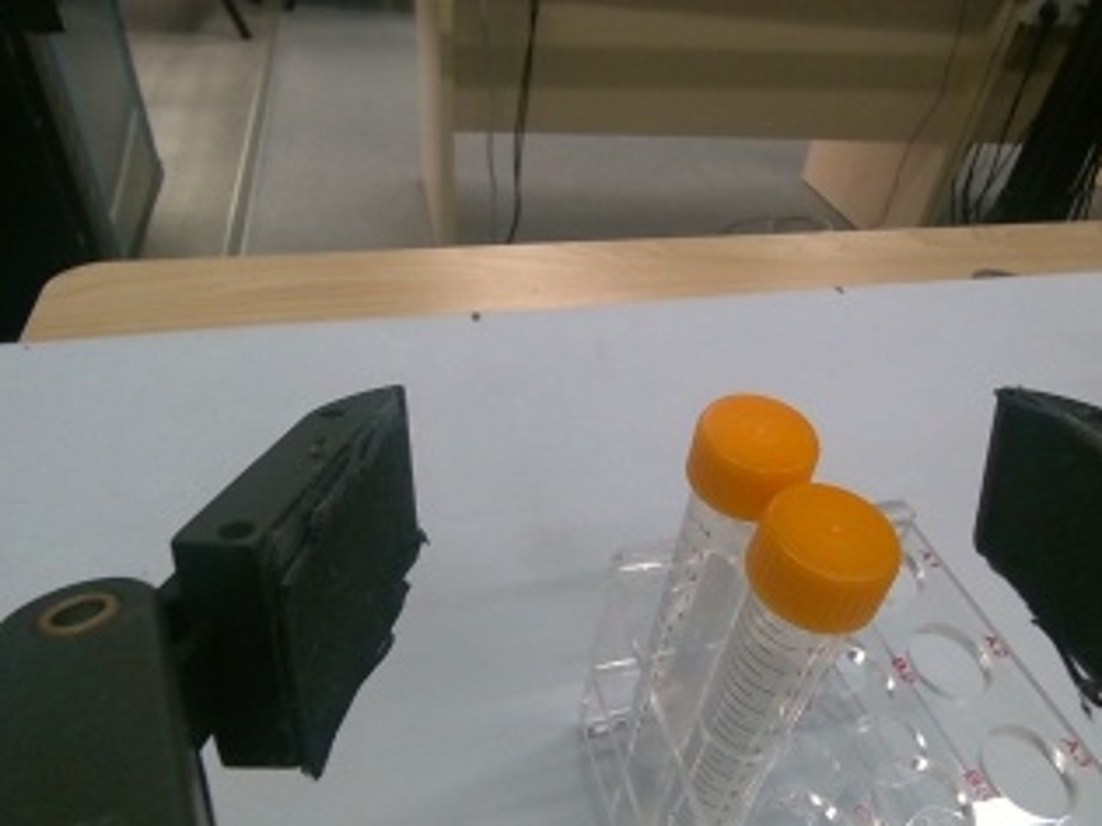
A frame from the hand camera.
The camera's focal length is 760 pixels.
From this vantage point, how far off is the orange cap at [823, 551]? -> 107 mm.
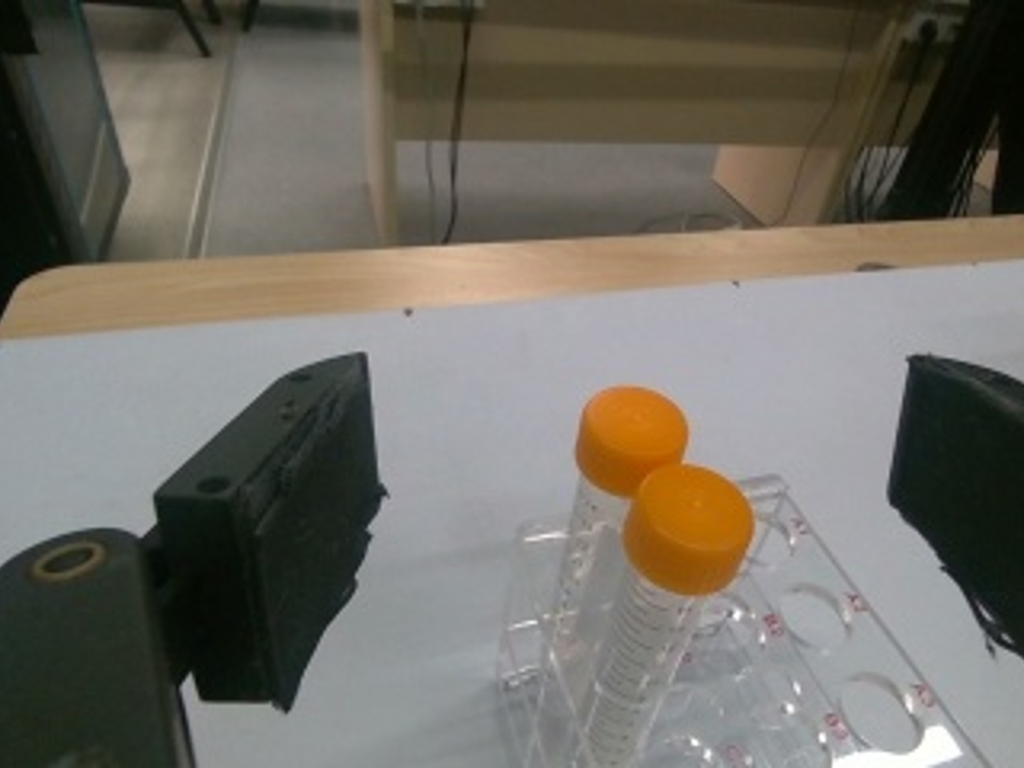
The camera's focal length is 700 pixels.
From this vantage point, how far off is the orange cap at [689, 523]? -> 113 mm.
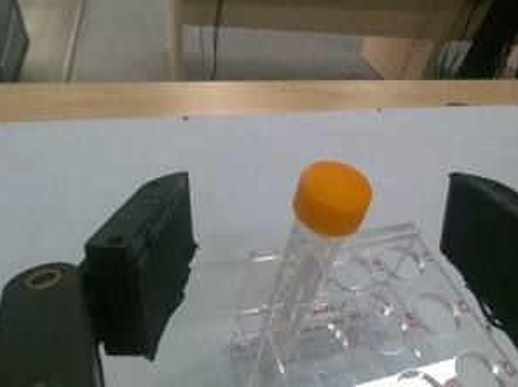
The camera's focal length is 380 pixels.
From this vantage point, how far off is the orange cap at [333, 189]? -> 104 mm.
